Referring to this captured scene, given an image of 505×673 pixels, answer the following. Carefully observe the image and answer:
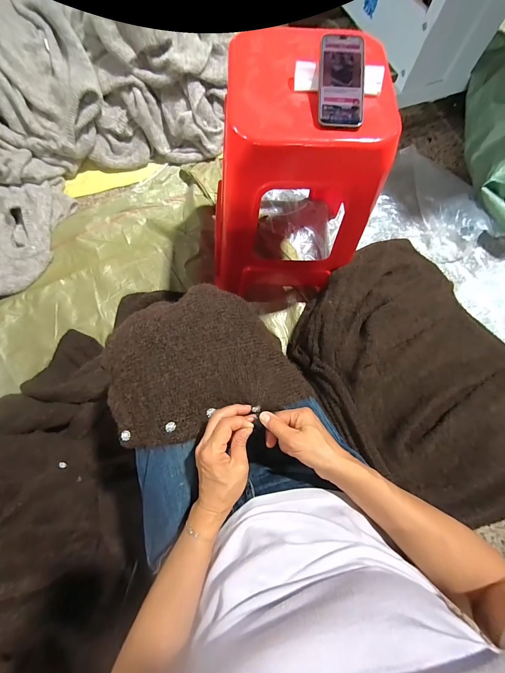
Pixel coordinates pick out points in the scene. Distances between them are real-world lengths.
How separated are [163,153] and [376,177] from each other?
856 mm

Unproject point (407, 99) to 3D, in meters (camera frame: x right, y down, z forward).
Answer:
(0.587, -0.899, 1.062)

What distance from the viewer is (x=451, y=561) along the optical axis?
0.999ft

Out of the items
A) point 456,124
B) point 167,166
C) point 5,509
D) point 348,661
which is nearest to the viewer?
point 348,661

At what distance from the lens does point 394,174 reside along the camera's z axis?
1128 mm

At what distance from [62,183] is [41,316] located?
52.9 cm

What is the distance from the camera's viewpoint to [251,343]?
448 millimetres

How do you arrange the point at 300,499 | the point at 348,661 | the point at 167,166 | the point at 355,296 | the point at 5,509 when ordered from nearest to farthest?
the point at 348,661, the point at 300,499, the point at 5,509, the point at 355,296, the point at 167,166

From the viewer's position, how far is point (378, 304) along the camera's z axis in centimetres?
77.0

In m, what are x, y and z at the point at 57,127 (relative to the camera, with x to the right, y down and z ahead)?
(-0.678, -0.726, 0.971)

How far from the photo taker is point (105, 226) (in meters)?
0.976

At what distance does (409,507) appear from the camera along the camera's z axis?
1.066 ft

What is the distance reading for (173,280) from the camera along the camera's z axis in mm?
923

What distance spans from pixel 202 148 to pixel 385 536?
1.221m

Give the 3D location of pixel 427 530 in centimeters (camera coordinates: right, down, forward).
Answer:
(19.6, 21.9, 31.5)

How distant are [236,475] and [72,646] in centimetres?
47.1

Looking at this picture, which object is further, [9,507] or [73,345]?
[73,345]

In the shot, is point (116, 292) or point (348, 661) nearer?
point (348, 661)

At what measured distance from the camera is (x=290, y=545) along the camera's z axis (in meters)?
0.302

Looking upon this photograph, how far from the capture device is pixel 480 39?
0.962 metres

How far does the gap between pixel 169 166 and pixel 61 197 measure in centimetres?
40.1

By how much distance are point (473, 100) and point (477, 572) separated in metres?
1.509

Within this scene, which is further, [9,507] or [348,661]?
[9,507]
